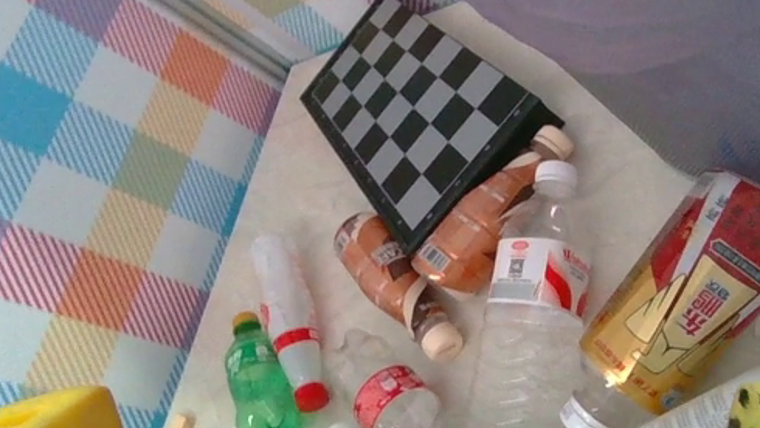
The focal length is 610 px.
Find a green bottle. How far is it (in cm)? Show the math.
Location: (267, 421)
Edges: (230, 392), (283, 373)
Size in the image = sqrt((283 - 230)**2 + (392 - 373)**2) = 56 px
Actual size ~ 5.4 cm
Depth = focal length * actual size / size in the image = 610 * 5.4 / 56 = 58.8 cm
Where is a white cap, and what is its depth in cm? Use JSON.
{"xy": [580, 424], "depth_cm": 37.1}
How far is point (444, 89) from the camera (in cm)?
60.9
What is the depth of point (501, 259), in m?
0.444
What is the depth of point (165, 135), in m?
0.874
